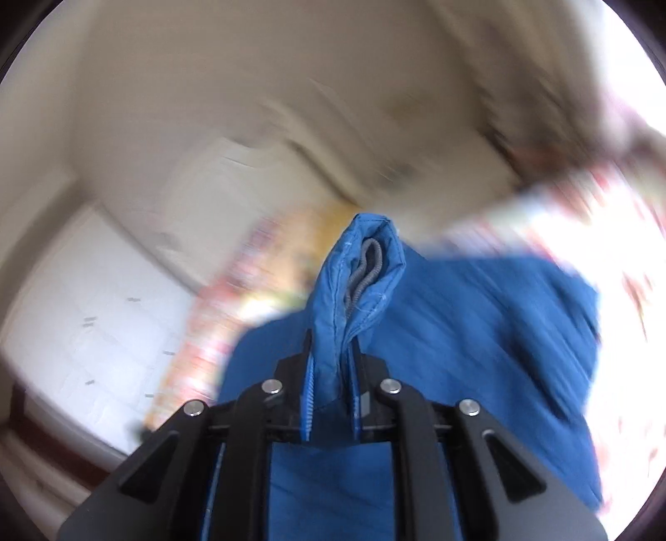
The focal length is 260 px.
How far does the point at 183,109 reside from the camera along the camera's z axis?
895 millimetres

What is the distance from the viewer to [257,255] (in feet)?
3.368

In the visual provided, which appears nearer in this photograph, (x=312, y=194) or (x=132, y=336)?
(x=312, y=194)

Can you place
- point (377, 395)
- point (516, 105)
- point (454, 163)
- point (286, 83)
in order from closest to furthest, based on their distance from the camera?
point (377, 395)
point (516, 105)
point (454, 163)
point (286, 83)

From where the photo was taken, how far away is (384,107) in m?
0.789

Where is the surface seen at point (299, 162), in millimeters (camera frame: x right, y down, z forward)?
(-135, -462, 1002)

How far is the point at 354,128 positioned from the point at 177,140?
35.90 inches

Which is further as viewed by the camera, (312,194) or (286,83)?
(312,194)

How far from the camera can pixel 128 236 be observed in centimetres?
179.9

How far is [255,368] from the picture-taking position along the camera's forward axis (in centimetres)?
30.6

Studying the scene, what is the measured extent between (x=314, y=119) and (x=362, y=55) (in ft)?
1.078

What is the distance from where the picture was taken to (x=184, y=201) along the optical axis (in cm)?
130.0

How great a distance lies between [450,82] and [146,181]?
1743mm

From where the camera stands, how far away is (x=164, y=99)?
0.850 metres

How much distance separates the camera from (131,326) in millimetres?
1629

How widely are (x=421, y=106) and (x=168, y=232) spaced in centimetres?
171.1

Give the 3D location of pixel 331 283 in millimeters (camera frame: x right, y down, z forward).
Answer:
(0, 4, 110)
